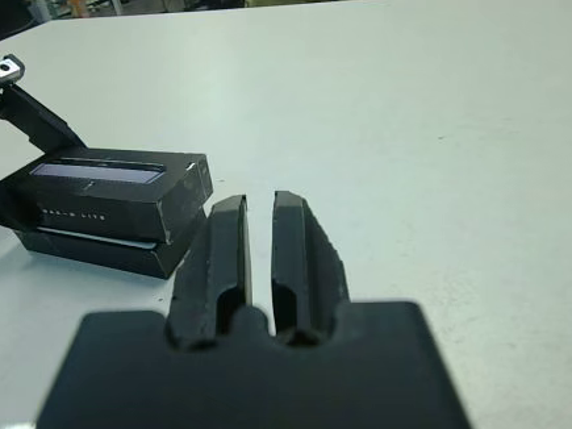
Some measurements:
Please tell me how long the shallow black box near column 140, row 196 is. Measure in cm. close to 11.0 centimeters
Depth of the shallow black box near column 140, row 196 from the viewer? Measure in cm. The camera is 19.4 centimeters from the shallow black box near column 140, row 196.
